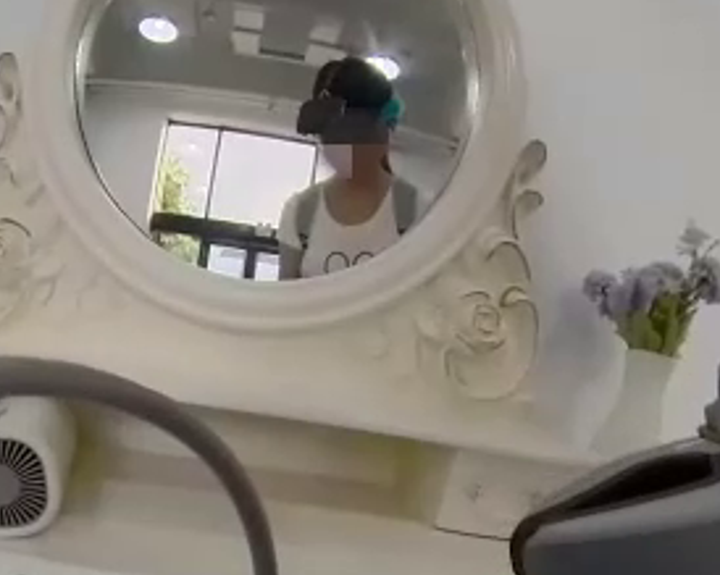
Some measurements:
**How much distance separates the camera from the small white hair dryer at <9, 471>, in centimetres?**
14.0 cm.

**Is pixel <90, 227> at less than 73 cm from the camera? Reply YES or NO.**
YES.

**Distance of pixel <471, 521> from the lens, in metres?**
0.299 m.

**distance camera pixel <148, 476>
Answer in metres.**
0.273 m.

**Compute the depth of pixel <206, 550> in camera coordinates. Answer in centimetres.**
18.8 cm.

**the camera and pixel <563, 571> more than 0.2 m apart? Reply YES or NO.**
NO.

